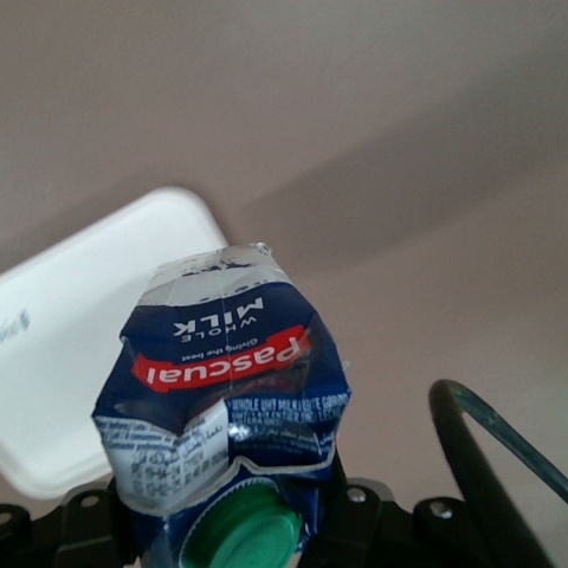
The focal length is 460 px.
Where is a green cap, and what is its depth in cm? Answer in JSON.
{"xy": [250, 529], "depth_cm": 10.9}
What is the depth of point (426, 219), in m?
0.403
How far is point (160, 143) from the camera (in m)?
0.366
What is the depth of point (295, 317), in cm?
14.4
